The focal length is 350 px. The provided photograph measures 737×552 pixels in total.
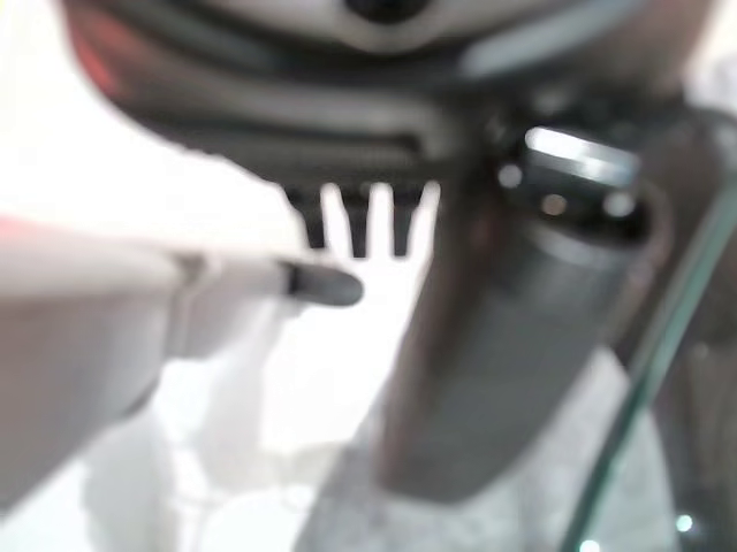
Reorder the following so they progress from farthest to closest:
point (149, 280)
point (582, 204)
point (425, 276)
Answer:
point (149, 280), point (425, 276), point (582, 204)

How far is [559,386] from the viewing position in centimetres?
8.5

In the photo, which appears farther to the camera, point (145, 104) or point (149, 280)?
point (149, 280)

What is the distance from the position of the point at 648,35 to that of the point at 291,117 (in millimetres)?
73

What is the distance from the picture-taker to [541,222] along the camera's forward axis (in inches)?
2.47

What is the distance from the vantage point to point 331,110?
2.38 inches

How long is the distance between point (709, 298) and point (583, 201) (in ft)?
0.747

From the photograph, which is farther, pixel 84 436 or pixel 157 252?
pixel 157 252

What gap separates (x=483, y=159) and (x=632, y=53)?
0.041 meters

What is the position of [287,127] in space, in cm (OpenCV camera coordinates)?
(-1.8, -2.9, 6.3)

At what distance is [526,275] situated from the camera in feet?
0.219

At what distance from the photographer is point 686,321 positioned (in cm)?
20.4

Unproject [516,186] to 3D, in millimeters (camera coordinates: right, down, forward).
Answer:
(24, -19, 64)

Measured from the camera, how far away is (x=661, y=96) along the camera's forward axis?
8.0 cm

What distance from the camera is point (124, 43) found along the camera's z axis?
2.70 inches

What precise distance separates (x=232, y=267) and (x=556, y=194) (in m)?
0.212

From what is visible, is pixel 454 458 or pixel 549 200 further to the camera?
pixel 454 458

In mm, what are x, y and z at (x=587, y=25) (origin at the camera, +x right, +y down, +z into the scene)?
(38, -50, 66)

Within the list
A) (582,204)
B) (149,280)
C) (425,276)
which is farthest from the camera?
(149,280)

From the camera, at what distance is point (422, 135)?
0.199ft

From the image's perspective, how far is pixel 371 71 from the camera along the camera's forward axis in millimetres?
71

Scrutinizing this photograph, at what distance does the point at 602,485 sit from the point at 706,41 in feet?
0.567
